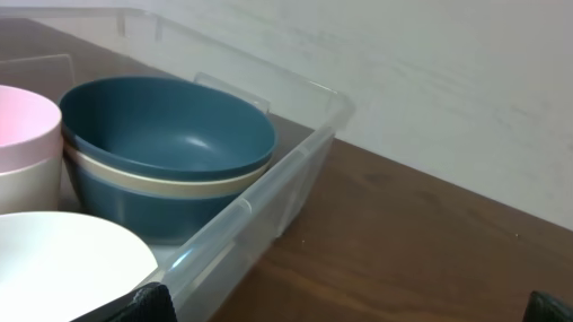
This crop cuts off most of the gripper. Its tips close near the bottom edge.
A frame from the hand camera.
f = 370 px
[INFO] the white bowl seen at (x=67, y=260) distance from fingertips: 0.209 m
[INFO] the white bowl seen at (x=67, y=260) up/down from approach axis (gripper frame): down: 0.062 m
